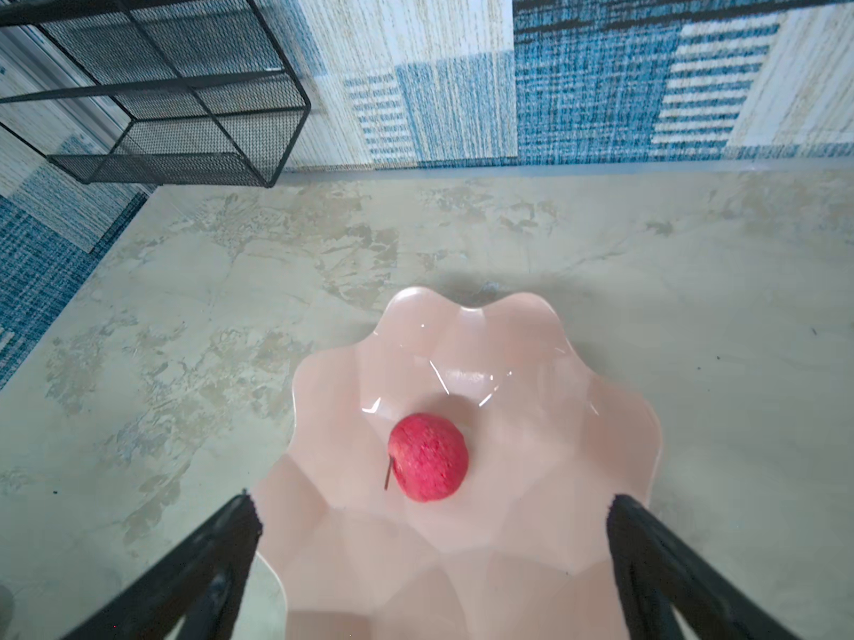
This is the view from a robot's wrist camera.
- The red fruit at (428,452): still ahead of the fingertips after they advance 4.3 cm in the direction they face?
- yes
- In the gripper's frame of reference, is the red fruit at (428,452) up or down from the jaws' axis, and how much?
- down: 8.8 cm
